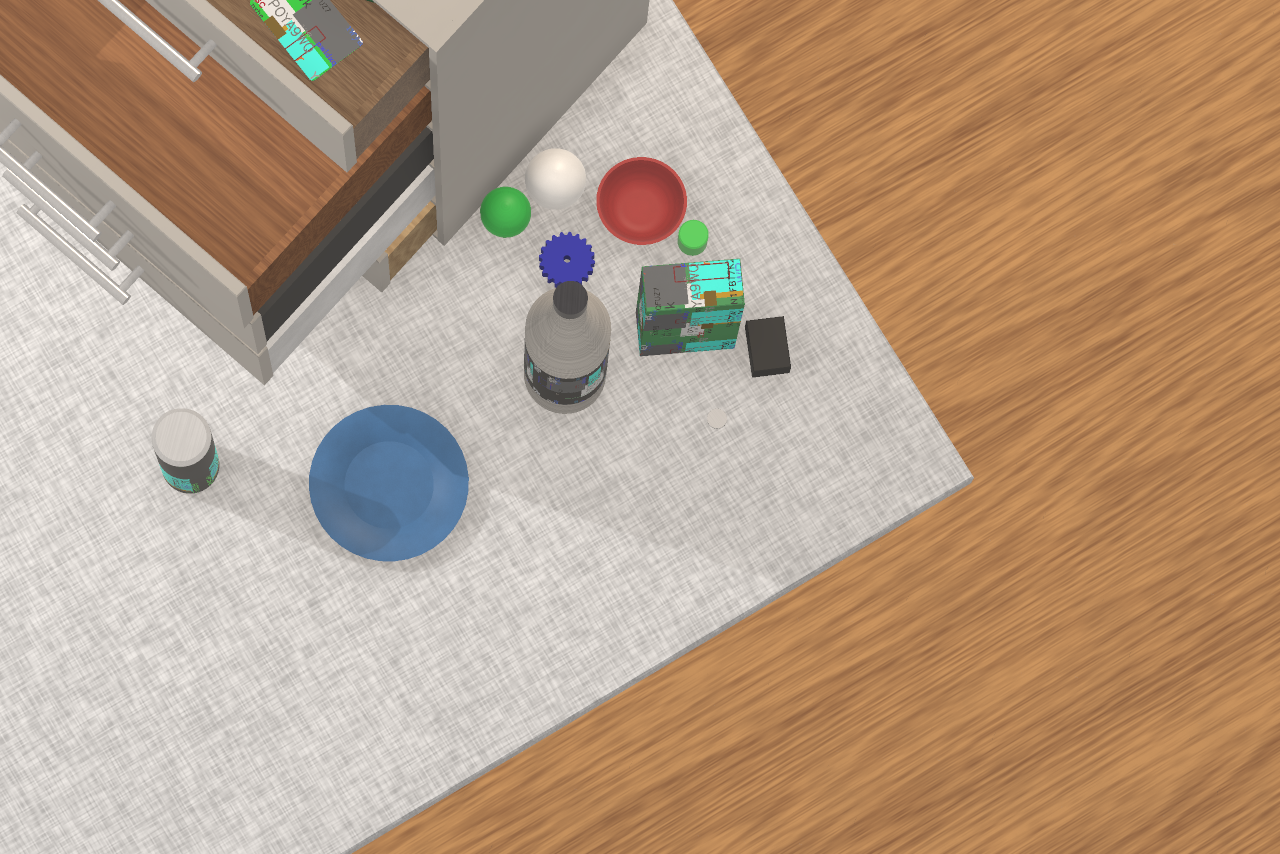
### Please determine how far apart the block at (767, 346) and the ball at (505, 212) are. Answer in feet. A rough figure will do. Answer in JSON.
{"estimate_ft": 1}

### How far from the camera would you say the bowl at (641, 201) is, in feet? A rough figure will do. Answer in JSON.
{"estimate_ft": 14}

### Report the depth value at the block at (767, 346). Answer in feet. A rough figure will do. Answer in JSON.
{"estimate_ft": 14}

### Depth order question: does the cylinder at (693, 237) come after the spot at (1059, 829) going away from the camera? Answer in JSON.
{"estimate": false}

